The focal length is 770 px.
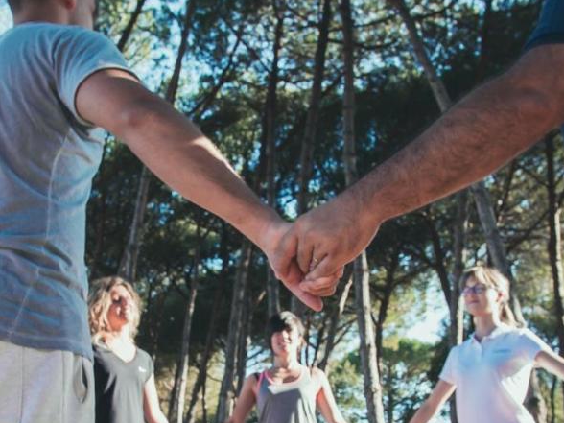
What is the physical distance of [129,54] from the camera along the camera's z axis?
16.5 meters

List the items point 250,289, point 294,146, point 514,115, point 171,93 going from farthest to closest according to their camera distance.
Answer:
point 250,289 → point 294,146 → point 171,93 → point 514,115

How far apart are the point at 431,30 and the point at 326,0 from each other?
215cm

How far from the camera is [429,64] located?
39.9 ft

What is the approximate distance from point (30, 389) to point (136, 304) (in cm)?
333

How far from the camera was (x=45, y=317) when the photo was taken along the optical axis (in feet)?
4.78

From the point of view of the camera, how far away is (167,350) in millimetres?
26544

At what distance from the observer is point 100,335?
14.5 feet

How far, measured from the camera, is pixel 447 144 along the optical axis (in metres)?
1.38

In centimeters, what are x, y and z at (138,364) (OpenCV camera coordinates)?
(-85, 91, 448)

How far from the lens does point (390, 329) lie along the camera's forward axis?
29.2m

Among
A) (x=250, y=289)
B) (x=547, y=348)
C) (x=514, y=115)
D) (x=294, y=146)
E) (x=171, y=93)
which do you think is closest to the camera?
(x=514, y=115)

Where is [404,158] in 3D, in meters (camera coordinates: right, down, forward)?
(0.21, -0.09, 1.41)

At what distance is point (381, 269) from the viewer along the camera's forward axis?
73.7 feet

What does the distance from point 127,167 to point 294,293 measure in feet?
59.6

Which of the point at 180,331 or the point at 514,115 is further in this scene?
the point at 180,331

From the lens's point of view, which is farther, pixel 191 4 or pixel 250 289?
pixel 250 289

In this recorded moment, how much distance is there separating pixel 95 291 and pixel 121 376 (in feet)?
1.96

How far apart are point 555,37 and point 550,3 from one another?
12cm

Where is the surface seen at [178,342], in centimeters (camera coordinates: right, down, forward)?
(-358, 456, 2634)

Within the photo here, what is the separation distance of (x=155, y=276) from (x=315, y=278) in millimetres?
23299

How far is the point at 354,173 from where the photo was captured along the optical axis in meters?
12.8

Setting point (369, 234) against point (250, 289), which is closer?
point (369, 234)
